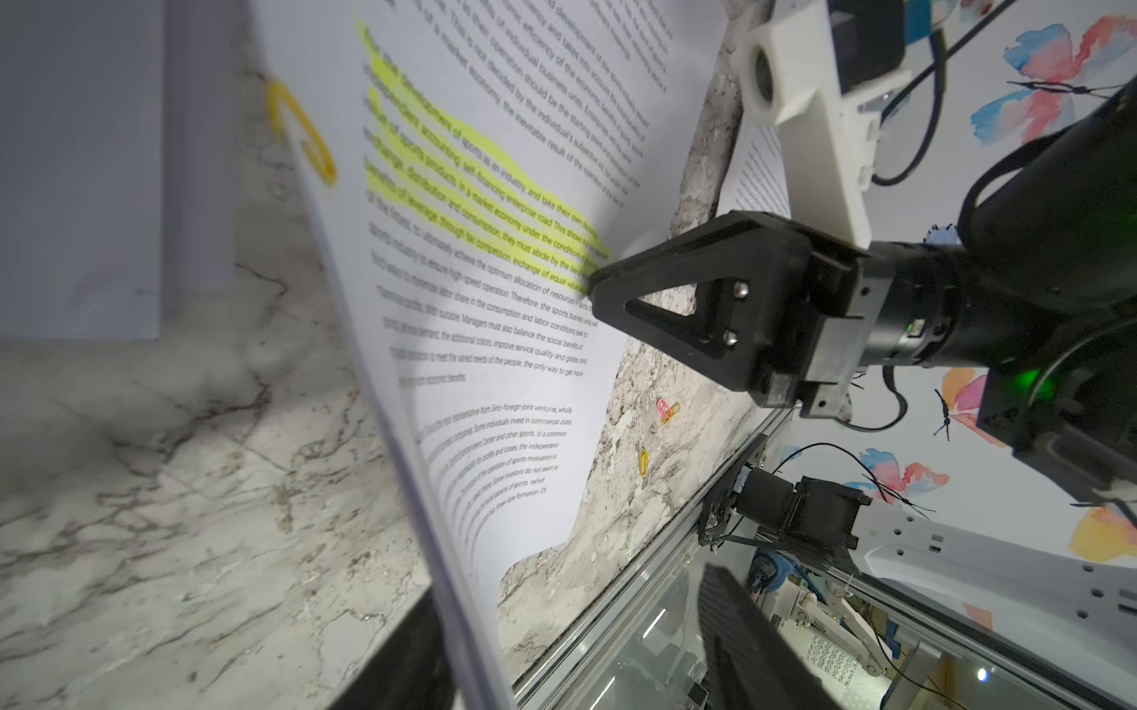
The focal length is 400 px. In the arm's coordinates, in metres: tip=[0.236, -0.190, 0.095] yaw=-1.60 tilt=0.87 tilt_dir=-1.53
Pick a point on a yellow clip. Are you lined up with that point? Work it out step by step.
Yellow clip: at (278, 92)
Going straight down, the gripper lands at: (401, 448)
Offset right in the image ~ -0.013 m
Offset up in the image ~ 0.102 m
Image right, in the arm's axes = (cos(yaw), sin(yaw)) = (cos(-1.60), sin(-1.60)) = (-0.029, -1.000)
Image up, in the arm's axes = (-sin(yaw), cos(yaw)) = (1.000, -0.029)
Move = offset right * image right + offset up * image up = -0.013 * (-0.029, -1.000) + 0.102 * (1.000, -0.029) = (0.102, 0.010) m
Target = tip + move = (0.236, -0.190) + (0.102, 0.010) = (0.338, -0.180) m
Length of the move = sqrt(0.102**2 + 0.010**2) = 0.102 m
Lined up (within 0.02 m)? 0.102 >= 0.02, so no
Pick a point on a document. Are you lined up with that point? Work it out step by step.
Document: at (491, 126)
Going straight down, the gripper lands at: (401, 448)
Offset right in the image ~ 0.046 m
Offset up in the image ~ 0.098 m
Image right, in the arm's axes = (cos(yaw), sin(yaw)) = (cos(-1.60), sin(-1.60)) = (-0.029, -1.000)
Image up, in the arm's axes = (-sin(yaw), cos(yaw)) = (1.000, -0.029)
Move = offset right * image right + offset up * image up = 0.046 * (-0.029, -1.000) + 0.098 * (1.000, -0.029) = (0.097, -0.049) m
Target = tip + move = (0.236, -0.190) + (0.097, -0.049) = (0.333, -0.239) m
Length of the move = sqrt(0.097**2 + (-0.049)**2) = 0.109 m
Lined up (within 0.02 m)? 0.109 >= 0.02, so no
